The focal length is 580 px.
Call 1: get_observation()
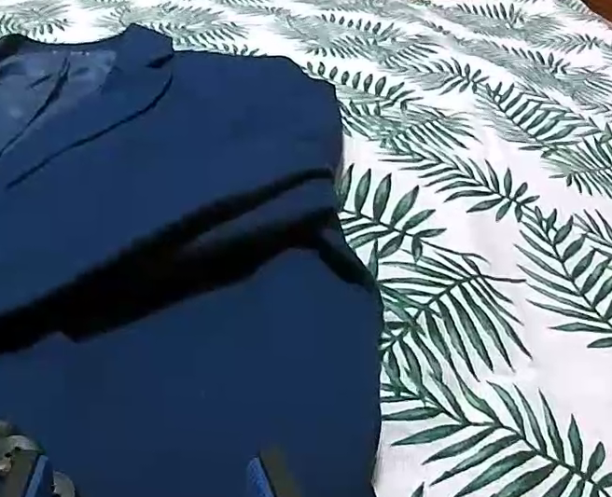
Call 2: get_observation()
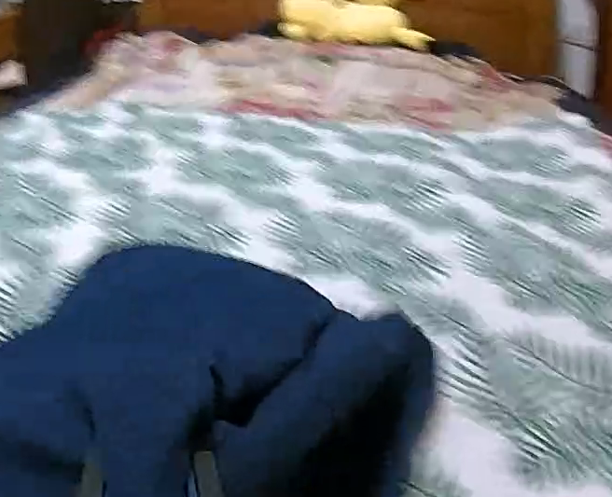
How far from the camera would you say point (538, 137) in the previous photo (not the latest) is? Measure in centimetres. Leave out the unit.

41.0

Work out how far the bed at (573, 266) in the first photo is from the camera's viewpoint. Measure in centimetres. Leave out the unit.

28.0

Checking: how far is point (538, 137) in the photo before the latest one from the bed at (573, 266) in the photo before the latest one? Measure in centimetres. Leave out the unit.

16.2

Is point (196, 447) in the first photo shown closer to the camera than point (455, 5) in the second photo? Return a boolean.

true

